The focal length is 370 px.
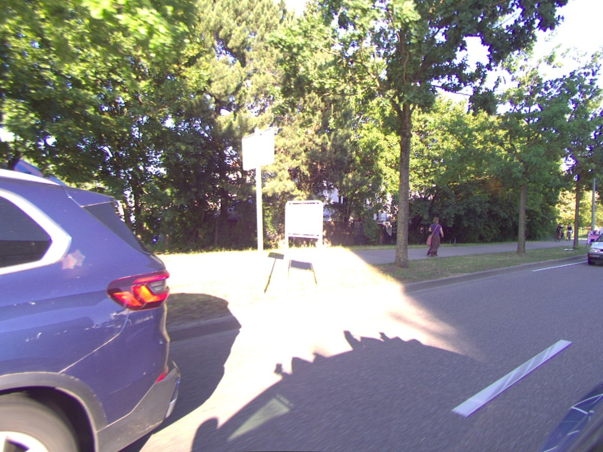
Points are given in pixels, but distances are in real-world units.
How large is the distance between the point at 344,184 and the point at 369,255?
8350mm

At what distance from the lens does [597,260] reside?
1592cm

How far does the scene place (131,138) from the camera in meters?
21.7

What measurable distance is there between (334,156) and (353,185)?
89.6 inches

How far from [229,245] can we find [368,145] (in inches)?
434

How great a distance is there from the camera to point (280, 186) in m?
18.2

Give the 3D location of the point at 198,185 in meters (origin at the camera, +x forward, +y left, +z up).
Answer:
(17.86, 5.00, 1.87)

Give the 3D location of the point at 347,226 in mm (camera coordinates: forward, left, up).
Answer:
(27981, -3373, -62)

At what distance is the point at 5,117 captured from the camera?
9.63 meters

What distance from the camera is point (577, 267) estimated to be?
13.6 meters

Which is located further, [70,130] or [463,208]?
[463,208]

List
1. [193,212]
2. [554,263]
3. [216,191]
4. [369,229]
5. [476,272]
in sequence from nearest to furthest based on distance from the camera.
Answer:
[476,272]
[554,263]
[216,191]
[193,212]
[369,229]

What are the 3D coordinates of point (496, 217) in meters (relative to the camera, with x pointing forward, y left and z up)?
(28.75, -14.57, 0.61)

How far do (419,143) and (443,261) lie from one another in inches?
672

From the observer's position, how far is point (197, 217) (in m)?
20.0

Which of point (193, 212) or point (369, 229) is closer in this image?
point (193, 212)

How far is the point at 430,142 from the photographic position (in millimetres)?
31317

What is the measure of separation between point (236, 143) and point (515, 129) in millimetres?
12565

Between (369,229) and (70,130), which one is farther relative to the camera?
(369,229)

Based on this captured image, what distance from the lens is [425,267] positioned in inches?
438

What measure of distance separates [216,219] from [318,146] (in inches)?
273

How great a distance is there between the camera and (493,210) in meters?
29.1

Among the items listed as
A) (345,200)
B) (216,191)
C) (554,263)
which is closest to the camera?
(554,263)
